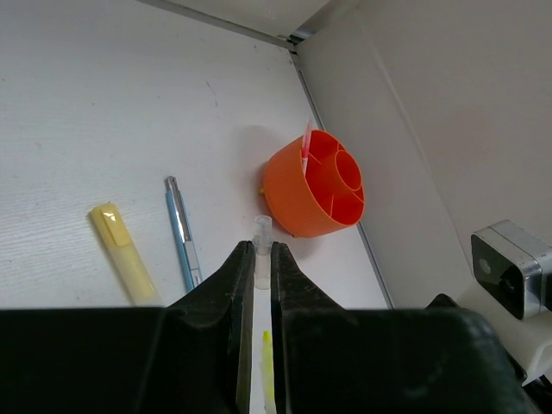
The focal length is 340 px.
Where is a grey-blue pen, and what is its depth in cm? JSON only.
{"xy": [178, 220], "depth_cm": 38.3}
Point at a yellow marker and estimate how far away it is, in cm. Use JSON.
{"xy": [106, 217], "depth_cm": 31.9}
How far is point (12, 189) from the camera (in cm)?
28.5
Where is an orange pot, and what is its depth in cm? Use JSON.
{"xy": [302, 215], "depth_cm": 45.6}
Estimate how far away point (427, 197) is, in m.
0.663
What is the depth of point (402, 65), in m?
0.659
